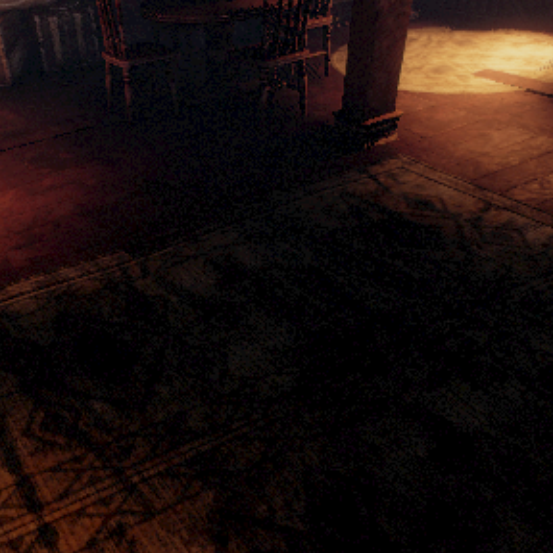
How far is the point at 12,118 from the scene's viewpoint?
599cm

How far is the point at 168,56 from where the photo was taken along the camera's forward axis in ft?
18.6

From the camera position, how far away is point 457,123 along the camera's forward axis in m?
5.62

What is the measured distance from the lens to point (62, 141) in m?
5.45

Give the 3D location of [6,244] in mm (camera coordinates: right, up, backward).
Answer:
(-1775, 202, -3878)

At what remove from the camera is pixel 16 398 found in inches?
102

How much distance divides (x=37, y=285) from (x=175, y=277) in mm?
806

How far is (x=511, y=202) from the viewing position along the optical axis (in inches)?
171

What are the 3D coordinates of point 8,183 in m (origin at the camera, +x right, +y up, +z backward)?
(-2.10, 0.71, -4.70)

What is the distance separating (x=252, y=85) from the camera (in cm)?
649

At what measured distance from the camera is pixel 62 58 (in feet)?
23.5

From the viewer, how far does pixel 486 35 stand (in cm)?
786

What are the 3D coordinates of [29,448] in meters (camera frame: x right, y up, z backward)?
(-1.02, -0.71, -2.34)

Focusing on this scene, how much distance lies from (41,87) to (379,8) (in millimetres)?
3803

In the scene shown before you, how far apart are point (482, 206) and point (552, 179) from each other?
0.72 meters
